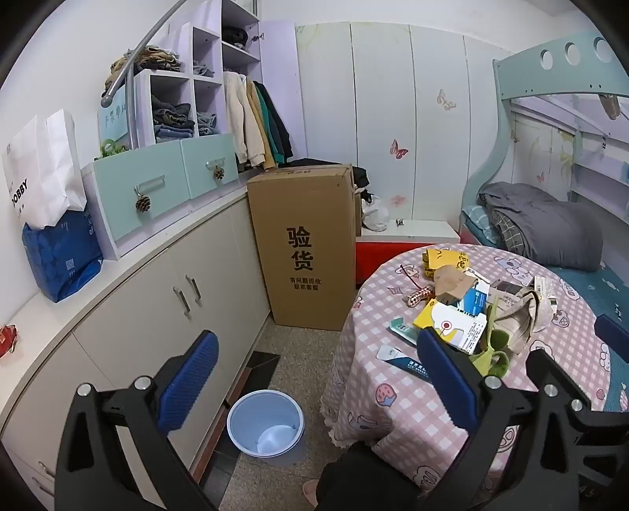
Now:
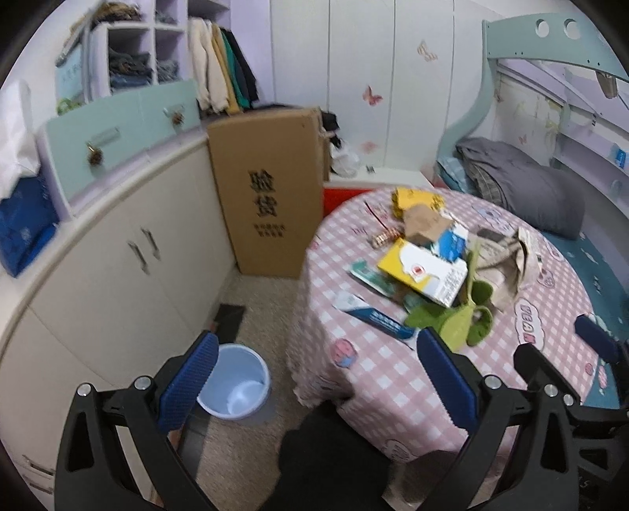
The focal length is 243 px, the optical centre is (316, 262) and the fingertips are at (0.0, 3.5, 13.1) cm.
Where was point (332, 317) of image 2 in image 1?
[375, 366]
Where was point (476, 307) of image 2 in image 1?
[494, 352]
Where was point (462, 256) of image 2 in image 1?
[483, 310]
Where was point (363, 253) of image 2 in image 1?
[400, 311]
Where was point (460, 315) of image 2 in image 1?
[481, 359]
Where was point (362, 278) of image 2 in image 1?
[400, 333]
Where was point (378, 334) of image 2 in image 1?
[413, 379]
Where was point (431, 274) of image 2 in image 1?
[457, 328]
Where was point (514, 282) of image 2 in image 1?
[527, 328]
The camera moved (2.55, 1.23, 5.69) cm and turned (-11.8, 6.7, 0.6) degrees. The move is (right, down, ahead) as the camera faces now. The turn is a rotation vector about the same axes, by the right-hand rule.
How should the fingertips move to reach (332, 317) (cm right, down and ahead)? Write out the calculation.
Same point in image 1: (375, 366)
Lens distortion: too large to triangulate
Estimated depth ≈ 26.5 cm
Right of the camera = (x − centre x) × depth ÷ focal length = (332 − 316) × 26.5 ÷ 243 = 1.7 cm
Down from the camera = (y − centre y) × depth ÷ focal length = (317 − 262) × 26.5 ÷ 243 = 6.0 cm
From the fingertips = (right, down, depth) − fingertips = (1.7, 6.0, 26.5) − (0.0, 3.5, 13.1) = (1.7, 2.5, 13.4) cm
If I closed now, would that point be between the fingertips? no
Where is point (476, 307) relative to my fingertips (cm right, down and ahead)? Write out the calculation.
Same point in image 1: (494, 352)
Lens distortion: too large to triangulate
Estimated depth ≈ 23.2 cm
Right of the camera ≈ 18.5 cm
Down from the camera ≈ 5.2 cm
From the fingertips = (right, down, depth) − fingertips = (18.5, 5.2, 23.2) − (0.0, 3.5, 13.1) = (18.5, 1.7, 10.1) cm
If I closed now, would that point be between the fingertips? no
